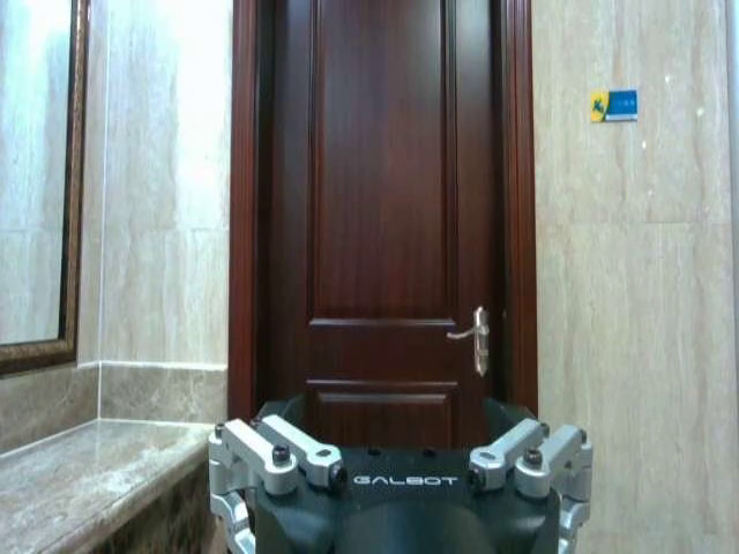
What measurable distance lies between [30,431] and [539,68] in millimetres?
1403

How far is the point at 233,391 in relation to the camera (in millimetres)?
976

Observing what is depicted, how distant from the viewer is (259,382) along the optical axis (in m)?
1.007

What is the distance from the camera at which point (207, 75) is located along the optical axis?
1072 mm

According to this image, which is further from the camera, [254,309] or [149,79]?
[149,79]

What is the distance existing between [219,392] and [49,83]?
85.1cm

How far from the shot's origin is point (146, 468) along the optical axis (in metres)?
0.722

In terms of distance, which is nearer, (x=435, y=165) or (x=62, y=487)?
(x=62, y=487)

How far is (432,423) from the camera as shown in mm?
1061

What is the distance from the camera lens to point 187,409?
980mm

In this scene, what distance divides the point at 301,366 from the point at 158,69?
0.779m

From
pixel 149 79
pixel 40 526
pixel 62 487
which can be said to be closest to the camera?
pixel 40 526

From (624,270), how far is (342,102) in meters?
0.859

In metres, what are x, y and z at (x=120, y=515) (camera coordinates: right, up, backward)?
(-0.418, -0.286, -0.589)

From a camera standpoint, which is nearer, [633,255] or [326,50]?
[633,255]

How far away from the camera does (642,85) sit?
994 millimetres

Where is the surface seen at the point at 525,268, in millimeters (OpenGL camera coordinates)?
(380, 21, -961)

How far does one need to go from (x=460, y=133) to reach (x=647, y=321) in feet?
2.050

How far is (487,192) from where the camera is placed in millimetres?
1089

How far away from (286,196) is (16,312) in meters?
0.771

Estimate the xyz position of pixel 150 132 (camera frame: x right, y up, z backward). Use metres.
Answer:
(-0.664, 0.319, -1.067)

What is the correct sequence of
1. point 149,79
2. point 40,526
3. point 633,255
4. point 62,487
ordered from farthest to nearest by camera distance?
point 149,79 > point 633,255 > point 62,487 > point 40,526

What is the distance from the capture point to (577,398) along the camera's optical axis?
0.951 m
